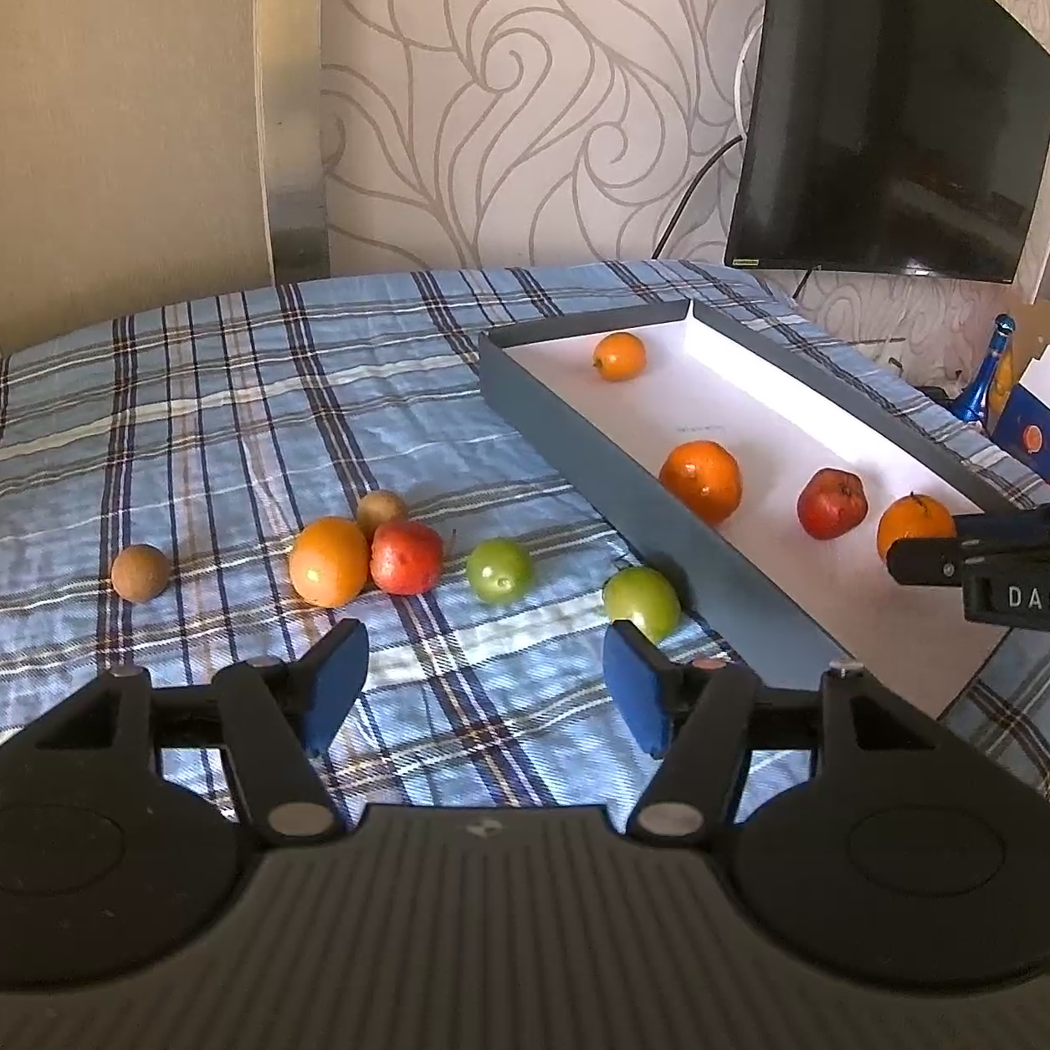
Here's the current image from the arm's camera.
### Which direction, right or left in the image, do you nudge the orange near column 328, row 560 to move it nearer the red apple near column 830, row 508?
Right.

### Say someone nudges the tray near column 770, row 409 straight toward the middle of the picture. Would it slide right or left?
Left.

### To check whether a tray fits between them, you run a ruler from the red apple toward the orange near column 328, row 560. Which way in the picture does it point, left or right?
Left.

